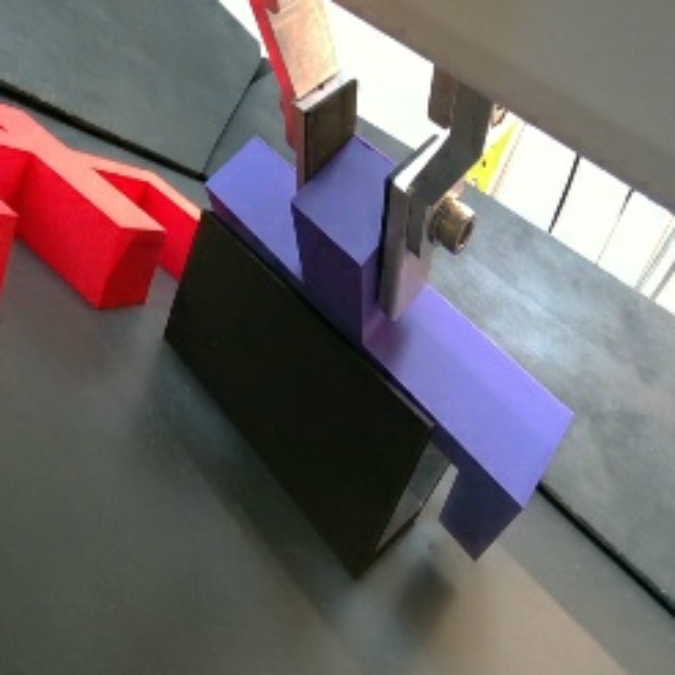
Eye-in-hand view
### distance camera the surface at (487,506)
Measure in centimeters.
Its depth is about 14.4 cm.

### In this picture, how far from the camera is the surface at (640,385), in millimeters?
Estimated at 358 mm.

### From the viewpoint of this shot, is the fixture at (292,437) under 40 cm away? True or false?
true

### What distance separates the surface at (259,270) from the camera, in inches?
Close to 6.6 in.

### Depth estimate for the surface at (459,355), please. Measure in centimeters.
About 14.7 cm.

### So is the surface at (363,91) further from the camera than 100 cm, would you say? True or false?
false

